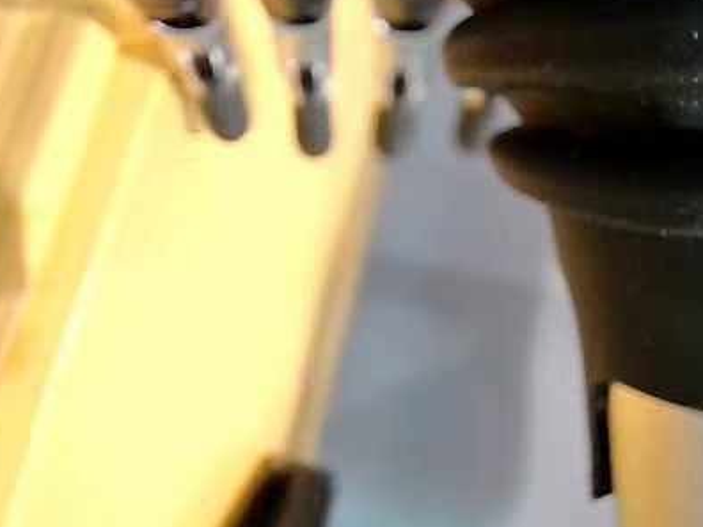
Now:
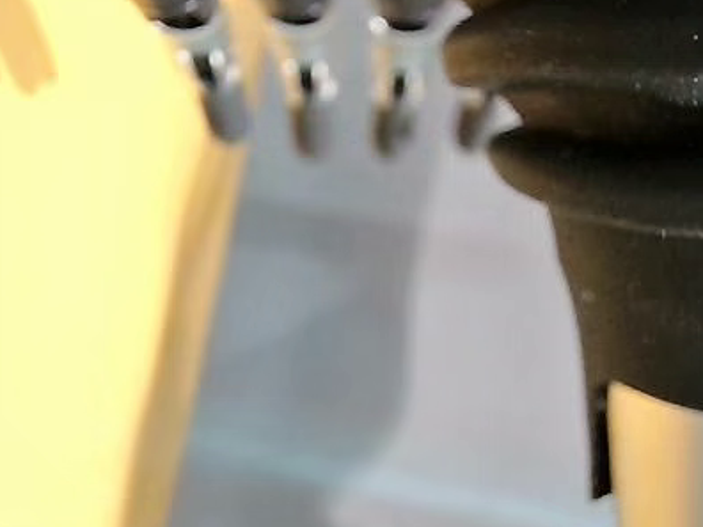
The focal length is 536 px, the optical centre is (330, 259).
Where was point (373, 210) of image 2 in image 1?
[491, 271]
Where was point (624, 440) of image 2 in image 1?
on the gripper
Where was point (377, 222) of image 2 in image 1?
[495, 284]
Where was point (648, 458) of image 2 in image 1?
on the gripper
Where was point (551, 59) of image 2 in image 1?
on the gripper
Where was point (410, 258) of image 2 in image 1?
[531, 324]
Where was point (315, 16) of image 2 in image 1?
on the gripper
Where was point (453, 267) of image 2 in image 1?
hidden
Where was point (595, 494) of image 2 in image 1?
on the gripper
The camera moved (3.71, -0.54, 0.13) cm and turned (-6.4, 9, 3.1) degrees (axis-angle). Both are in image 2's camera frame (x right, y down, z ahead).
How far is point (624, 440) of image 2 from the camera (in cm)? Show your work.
Match in image 1: it moves with the camera, so can't triangulate
Depth by eye ≈ 8.6 cm
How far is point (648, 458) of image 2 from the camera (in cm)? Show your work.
Match in image 1: it moves with the camera, so can't triangulate
Depth by eye ≈ 8.2 cm
